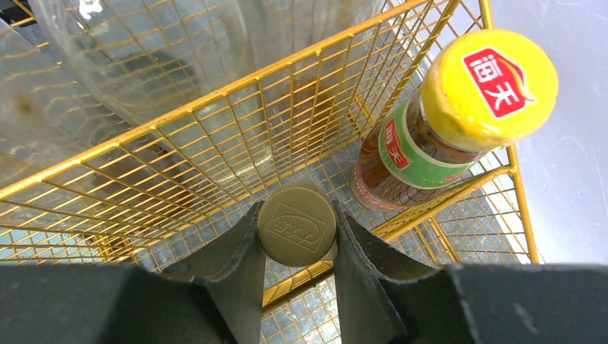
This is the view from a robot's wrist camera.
Ignoring sideways offset, the basket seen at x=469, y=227 is ahead of the fingertips along the gripper's axis by 6.8cm.
I need to move sideways to line up with the basket, and the move is 16.6cm right.
